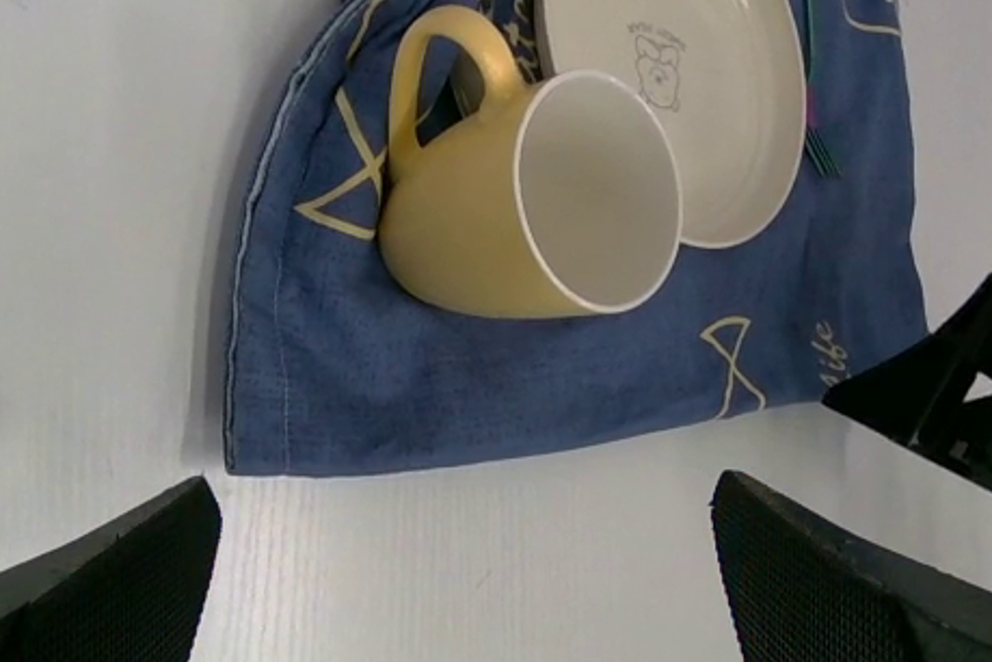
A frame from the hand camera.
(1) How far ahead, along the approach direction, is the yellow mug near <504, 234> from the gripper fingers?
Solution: Around 12.6 centimetres forward.
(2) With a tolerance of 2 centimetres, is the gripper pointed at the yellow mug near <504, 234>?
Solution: no
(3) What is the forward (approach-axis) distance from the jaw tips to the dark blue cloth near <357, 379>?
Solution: Around 13.0 centimetres forward.
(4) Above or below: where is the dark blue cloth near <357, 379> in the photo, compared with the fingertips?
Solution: In the photo, the dark blue cloth near <357, 379> is above the fingertips.
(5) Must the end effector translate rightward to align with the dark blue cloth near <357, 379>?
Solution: no
